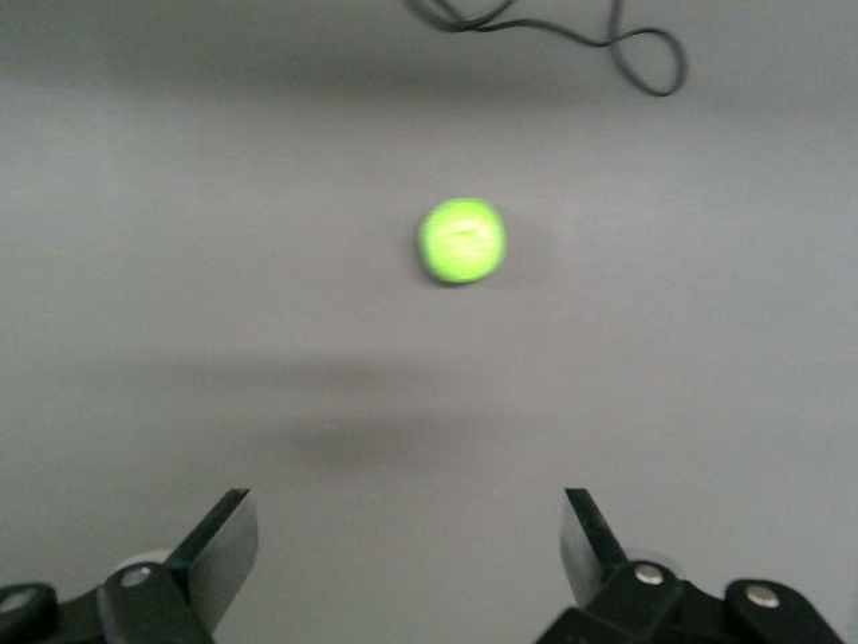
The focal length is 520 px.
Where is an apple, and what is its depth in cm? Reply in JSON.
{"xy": [463, 240], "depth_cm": 41.5}
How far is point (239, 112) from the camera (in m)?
0.459
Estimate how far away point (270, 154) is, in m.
0.465
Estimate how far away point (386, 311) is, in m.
0.489
